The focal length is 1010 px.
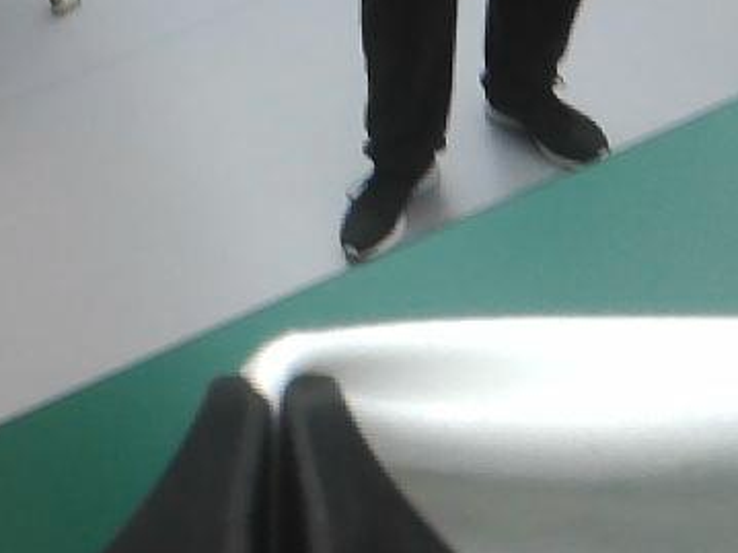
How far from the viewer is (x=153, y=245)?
195.9cm

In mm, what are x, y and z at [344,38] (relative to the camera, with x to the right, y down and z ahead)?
(-54, -542, 2274)

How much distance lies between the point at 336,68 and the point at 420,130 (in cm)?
49.5

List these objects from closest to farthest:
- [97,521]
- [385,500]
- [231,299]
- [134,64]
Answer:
[385,500] → [97,521] → [231,299] → [134,64]

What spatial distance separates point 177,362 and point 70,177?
1534mm

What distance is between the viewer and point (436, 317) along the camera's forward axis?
695 mm

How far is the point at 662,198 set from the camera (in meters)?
0.732

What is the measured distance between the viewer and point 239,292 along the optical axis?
6.074ft

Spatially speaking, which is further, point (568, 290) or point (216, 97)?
point (216, 97)

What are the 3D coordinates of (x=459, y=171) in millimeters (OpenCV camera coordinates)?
(177, -207, 2010)

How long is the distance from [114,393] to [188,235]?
1291 millimetres

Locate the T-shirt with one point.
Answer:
[609,498]

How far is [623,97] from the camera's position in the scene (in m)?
2.017

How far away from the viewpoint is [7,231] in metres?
2.057

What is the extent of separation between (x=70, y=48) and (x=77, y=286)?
0.808 m

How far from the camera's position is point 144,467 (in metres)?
0.654

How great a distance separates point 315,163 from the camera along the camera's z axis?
2.036 metres

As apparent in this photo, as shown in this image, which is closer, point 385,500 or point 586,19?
point 385,500
